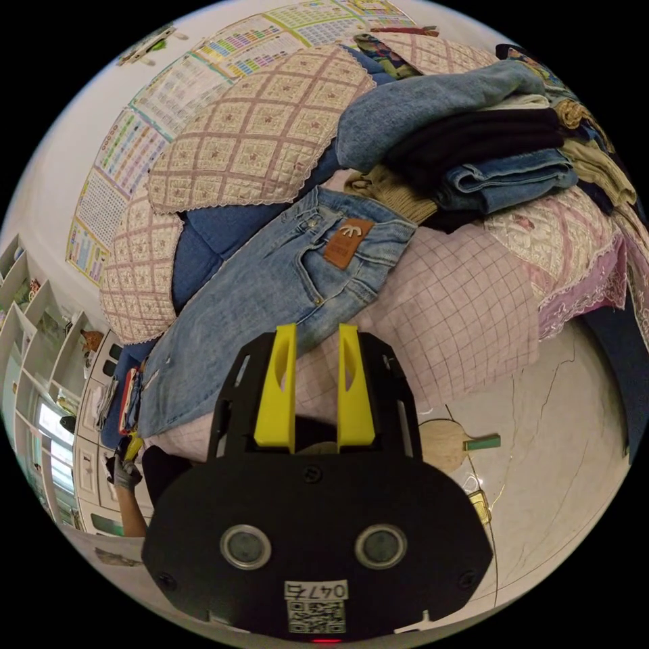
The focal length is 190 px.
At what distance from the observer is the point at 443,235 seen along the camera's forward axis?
7.53 inches

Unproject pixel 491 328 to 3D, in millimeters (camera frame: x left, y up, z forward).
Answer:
(-170, 1, 152)

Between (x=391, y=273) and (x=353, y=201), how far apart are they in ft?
0.590

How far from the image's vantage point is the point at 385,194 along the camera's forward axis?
0.233 metres

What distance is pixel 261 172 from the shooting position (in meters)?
0.435

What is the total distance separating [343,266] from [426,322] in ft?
0.377

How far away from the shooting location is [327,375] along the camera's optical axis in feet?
0.642

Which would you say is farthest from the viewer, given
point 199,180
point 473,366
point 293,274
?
point 199,180

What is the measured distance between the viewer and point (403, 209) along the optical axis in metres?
0.211

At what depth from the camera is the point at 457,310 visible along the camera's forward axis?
0.162 meters

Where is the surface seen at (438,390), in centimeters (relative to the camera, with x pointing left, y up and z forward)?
(-12.0, -6.5, 17.7)

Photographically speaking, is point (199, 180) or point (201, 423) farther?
point (199, 180)

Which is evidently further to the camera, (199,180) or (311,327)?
(199,180)

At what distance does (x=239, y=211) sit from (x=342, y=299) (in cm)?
56.1

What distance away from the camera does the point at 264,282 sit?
0.959ft

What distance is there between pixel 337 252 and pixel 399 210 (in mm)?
105

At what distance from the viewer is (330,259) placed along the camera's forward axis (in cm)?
23.7

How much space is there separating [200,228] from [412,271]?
0.756 metres

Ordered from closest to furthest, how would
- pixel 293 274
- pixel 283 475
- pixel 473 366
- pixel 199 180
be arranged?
pixel 283 475
pixel 473 366
pixel 293 274
pixel 199 180

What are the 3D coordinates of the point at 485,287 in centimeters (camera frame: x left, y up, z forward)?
(-16.2, 4.4, 15.2)

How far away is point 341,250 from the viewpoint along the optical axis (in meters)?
0.227

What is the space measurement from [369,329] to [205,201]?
2.280ft

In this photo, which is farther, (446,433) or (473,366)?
(446,433)
